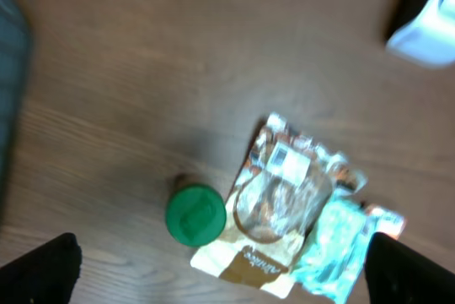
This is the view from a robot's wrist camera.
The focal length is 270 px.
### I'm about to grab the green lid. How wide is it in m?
Around 0.063 metres, I'd say.

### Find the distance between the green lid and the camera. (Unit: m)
The camera is 0.291 metres from the green lid.

